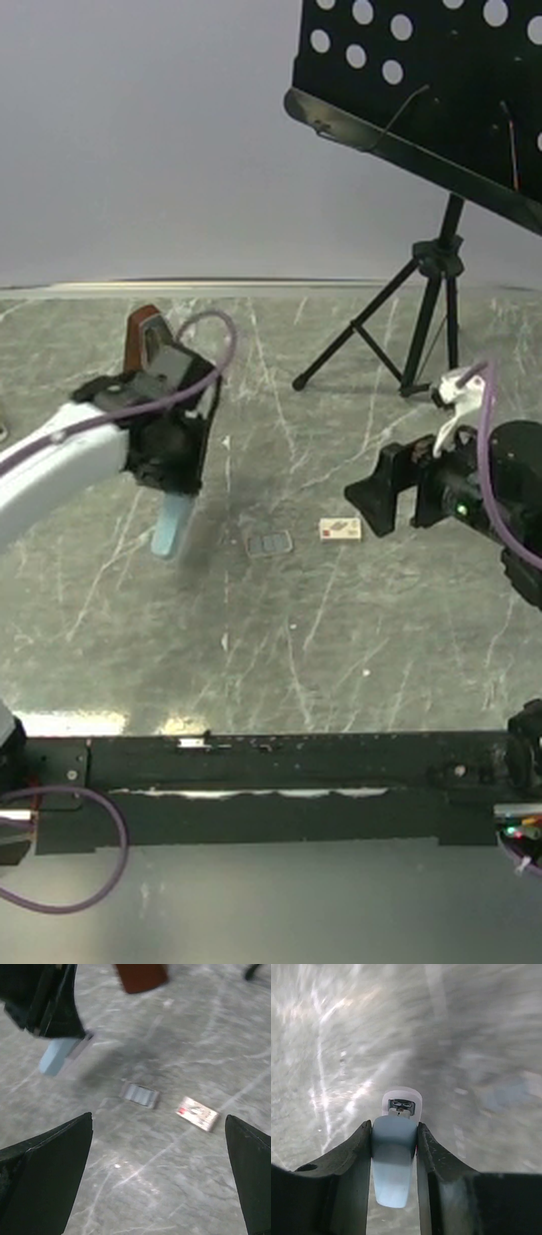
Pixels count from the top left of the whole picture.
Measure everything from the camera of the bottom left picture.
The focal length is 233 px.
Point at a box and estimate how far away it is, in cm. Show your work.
Pixel: (197, 1114)
Endpoints: (179, 1104), (214, 1123)
Size in the image = √((214 - 179)² + (1123 - 1104)²) = 40 px
Real size ≈ 5.7 cm
Depth = focal length · real size / size in the image = 233 · 5.7 / 40 = 33.2 cm
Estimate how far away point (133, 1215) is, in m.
0.334
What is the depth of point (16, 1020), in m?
0.269
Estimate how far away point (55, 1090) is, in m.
0.435
